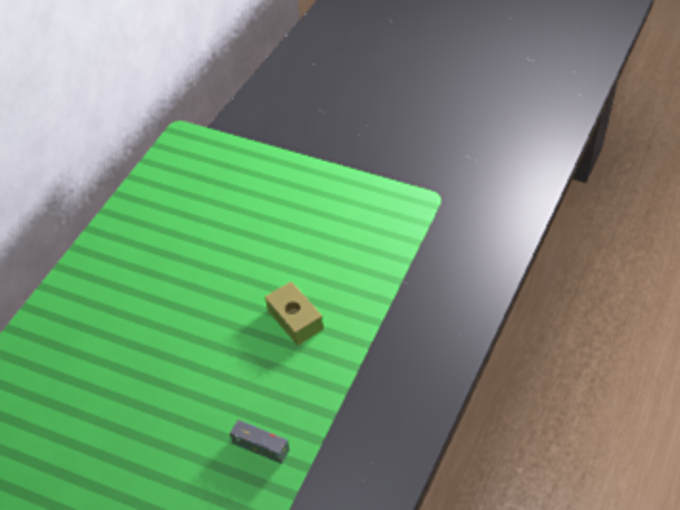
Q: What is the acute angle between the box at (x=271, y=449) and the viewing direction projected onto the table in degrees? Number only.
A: 60
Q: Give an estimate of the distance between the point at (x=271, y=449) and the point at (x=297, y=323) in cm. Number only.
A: 17.0
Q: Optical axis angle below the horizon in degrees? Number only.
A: 51
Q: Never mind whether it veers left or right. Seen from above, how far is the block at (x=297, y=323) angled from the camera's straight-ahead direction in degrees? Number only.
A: 32
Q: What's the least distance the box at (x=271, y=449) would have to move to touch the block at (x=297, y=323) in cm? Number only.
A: 13.0
